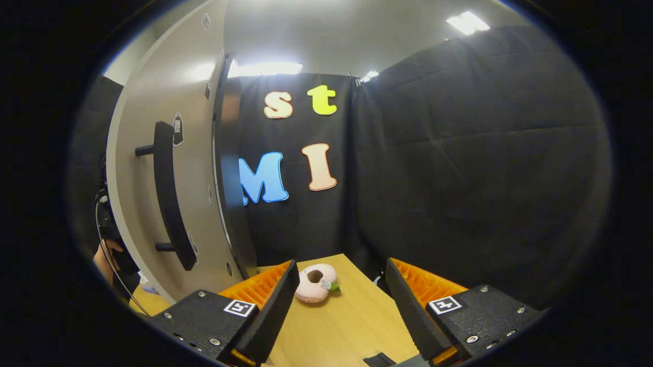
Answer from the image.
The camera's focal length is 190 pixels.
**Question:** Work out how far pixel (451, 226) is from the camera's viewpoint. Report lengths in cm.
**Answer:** Around 54.4cm

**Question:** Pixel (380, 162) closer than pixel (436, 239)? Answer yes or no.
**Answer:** No

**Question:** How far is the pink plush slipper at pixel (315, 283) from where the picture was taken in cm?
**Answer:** Around 52.8cm

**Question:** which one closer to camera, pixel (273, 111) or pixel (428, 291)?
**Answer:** Pixel (428, 291)

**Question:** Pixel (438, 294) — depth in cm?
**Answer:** Around 7.5cm

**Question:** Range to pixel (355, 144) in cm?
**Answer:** Around 98.4cm

